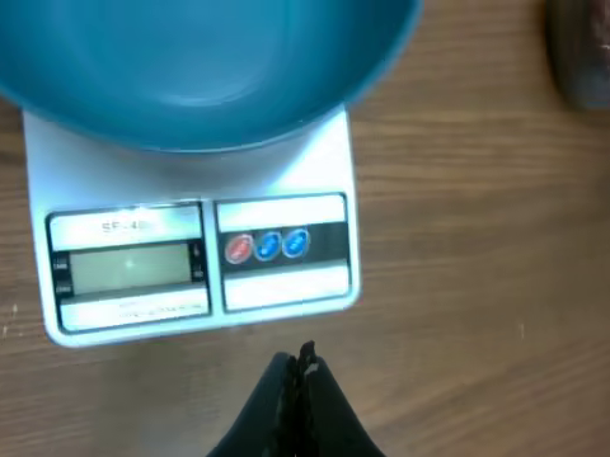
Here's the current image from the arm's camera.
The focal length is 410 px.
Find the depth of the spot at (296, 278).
0.210 metres

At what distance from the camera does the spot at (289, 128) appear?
0.126 metres

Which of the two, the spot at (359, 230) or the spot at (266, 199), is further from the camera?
the spot at (359, 230)

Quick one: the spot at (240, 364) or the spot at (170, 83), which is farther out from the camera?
the spot at (240, 364)

